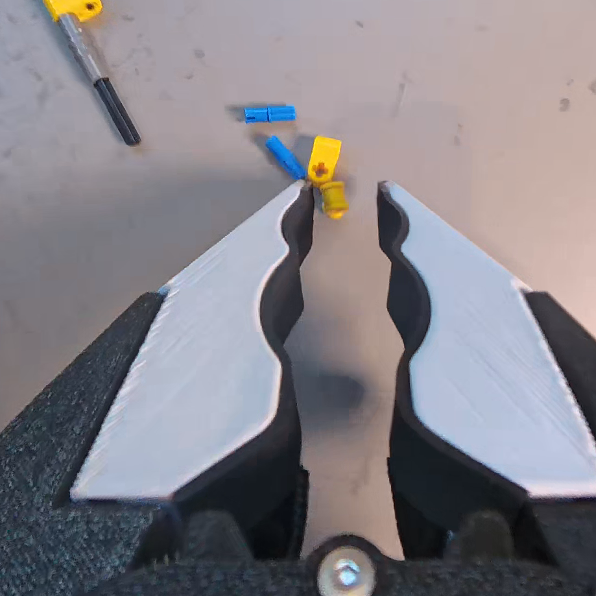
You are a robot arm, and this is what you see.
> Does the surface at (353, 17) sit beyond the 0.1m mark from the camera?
Yes.
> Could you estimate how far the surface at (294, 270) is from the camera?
Approximately 10.3cm.
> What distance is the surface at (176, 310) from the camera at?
Approximately 9.4cm.
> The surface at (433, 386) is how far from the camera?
Approximately 7.7cm.
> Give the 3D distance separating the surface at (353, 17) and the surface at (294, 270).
Approximately 10.8cm.
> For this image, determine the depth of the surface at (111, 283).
Approximately 16.7cm.
